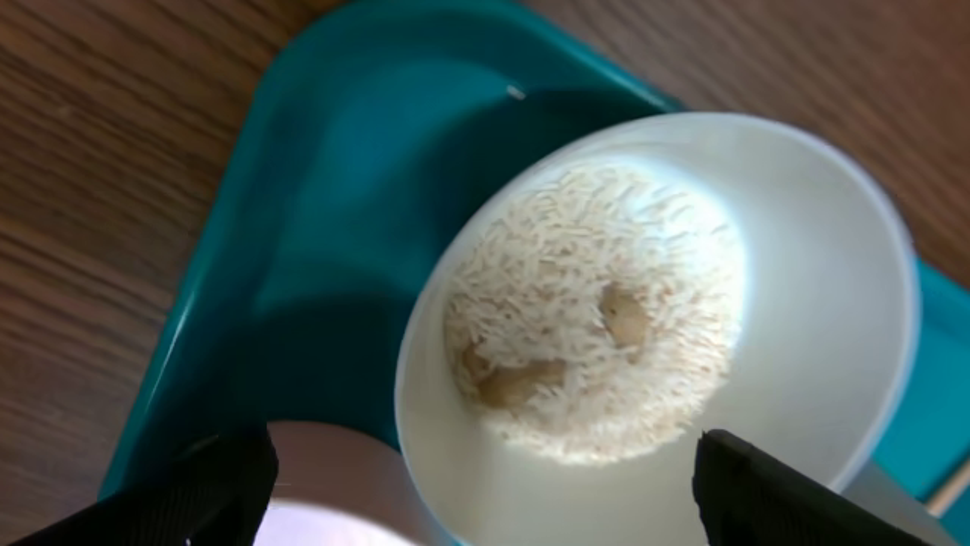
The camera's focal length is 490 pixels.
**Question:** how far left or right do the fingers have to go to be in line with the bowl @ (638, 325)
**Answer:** Around 45 mm to the right.

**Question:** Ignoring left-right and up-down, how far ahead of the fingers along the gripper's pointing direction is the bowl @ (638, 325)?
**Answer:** Approx. 52 mm.

